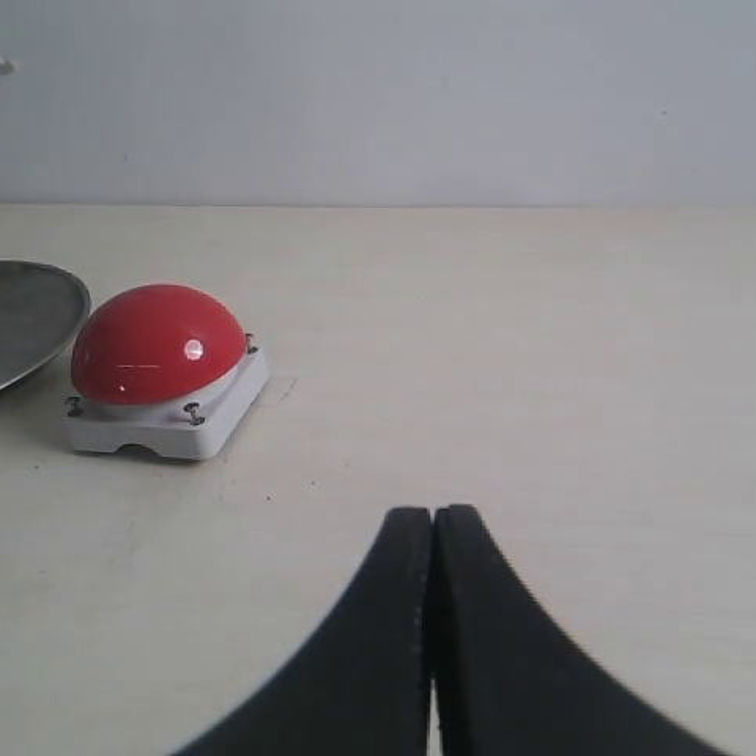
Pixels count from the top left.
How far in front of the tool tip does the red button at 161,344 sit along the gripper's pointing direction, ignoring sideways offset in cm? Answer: ~27.4 cm
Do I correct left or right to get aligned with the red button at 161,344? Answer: Left
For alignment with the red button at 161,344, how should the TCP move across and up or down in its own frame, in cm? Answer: 13.3 cm left; 6.4 cm down
